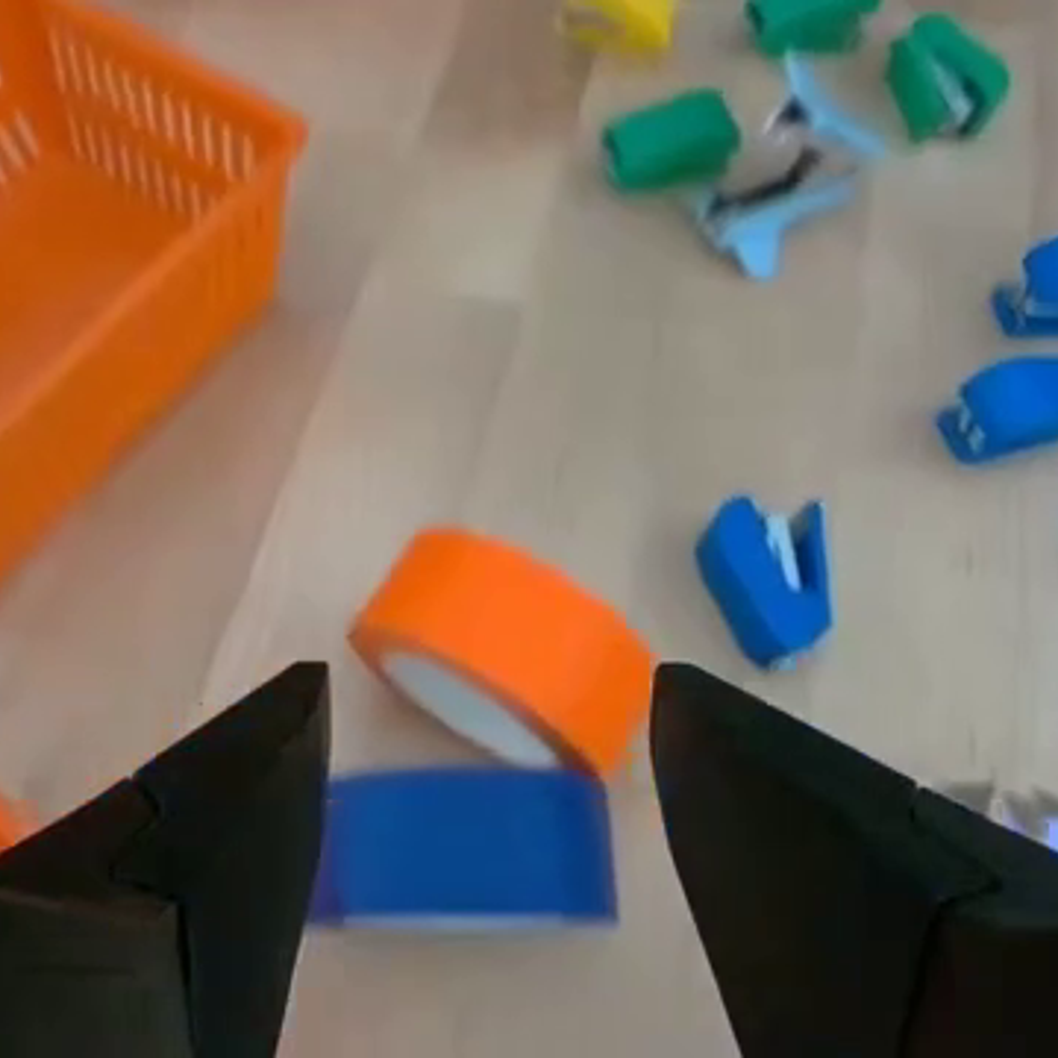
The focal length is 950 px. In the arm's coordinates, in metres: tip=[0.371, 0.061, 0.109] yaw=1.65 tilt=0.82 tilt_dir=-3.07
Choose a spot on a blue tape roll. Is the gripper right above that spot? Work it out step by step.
Blue tape roll: at (462, 850)
Where the gripper would land: (461, 806)
Offset right in the image ≈ 0.000 m
Offset up in the image ≈ -0.007 m
Image right, in the arm's axes = (cos(yaw), sin(yaw)) = (cos(1.65), sin(1.65)) = (-0.079, 0.997)
Image up, in the arm's axes = (-sin(yaw), cos(yaw)) = (-0.997, -0.079)
Move = offset right × image right + offset up × image up = 0.000 × (-0.079, 0.997) + (-0.007) × (-0.997, -0.079) = (0.007, 0.001) m
New position = tip + move = (0.371, 0.061) + (0.007, 0.001) = (0.378, 0.062) m
Length of the move = √(0.007² + 0.001²) = 0.007 m
Lined up (within 0.02 m)? 0.007 < 0.02, so yes
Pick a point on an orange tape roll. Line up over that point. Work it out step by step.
Orange tape roll: at (506, 650)
Where the gripper would land: (461, 806)
Offset right in the image ≈ 0.009 m
Offset up in the image ≈ 0.027 m
Image right, in the arm's axes = (cos(yaw), sin(yaw)) = (cos(1.65), sin(1.65)) = (-0.079, 0.997)
Image up, in the arm's axes = (-sin(yaw), cos(yaw)) = (-0.997, -0.079)
Move = offset right × image right + offset up × image up = 0.009 × (-0.079, 0.997) + 0.027 × (-0.997, -0.079) = (-0.028, 0.007) m
New position = tip + move = (0.371, 0.061) + (-0.028, 0.007) = (0.343, 0.068) m
Length of the move = √((-0.028)² + 0.007²) = 0.029 m
Lined up already (within 0.02 m)? 0.029 ≥ 0.02, so no
